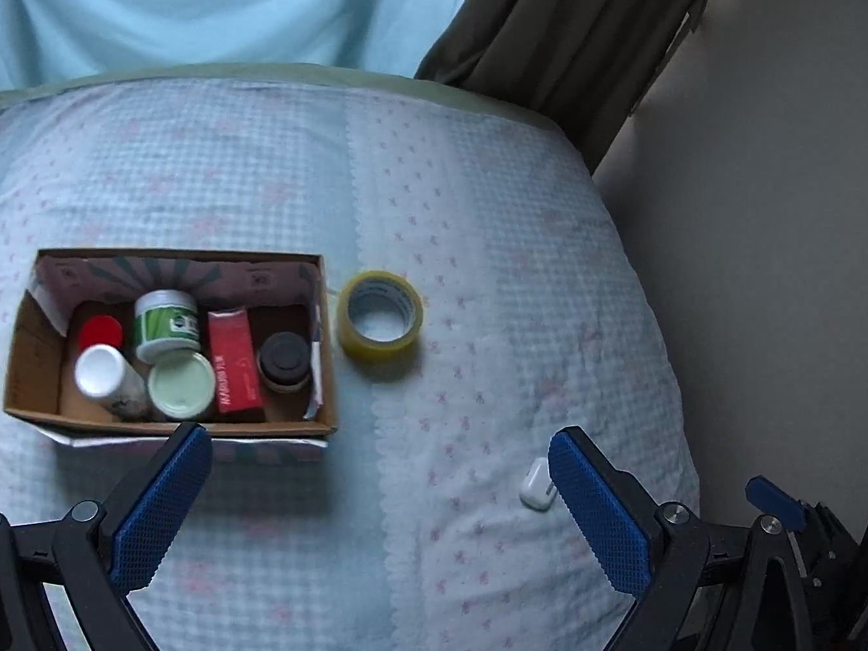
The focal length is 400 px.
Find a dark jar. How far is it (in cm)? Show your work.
Location: (285, 362)
Edge pixels: (283, 331), (285, 393)
Span in the image = sqrt((285 - 283)^2 + (393 - 331)^2) = 62 px
Real span: about 6.2 cm
Depth = focal length * real span / span in the image = 400 * 6.2 / 62 = 40.0 cm
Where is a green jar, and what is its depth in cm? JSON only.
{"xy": [167, 321], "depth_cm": 34.3}
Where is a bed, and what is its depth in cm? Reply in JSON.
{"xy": [447, 190], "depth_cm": 58.9}
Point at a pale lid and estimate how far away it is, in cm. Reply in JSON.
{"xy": [181, 384], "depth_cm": 34.7}
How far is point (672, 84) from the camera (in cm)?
60.7
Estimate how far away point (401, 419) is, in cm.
42.5
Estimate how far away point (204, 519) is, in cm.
32.8
